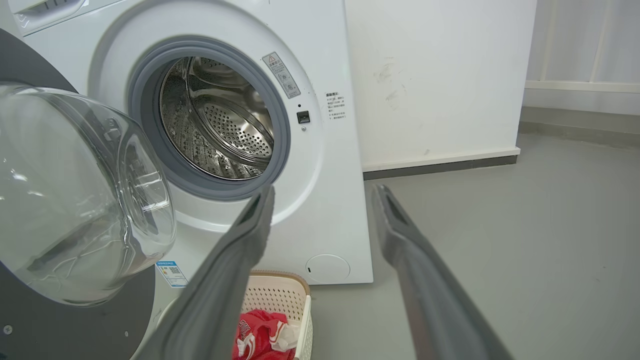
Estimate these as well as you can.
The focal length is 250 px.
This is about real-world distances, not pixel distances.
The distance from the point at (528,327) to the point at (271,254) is 60 centimetres.
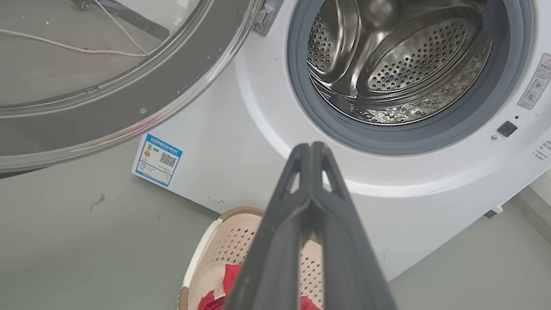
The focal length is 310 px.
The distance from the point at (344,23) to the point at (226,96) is 43 centimetres.
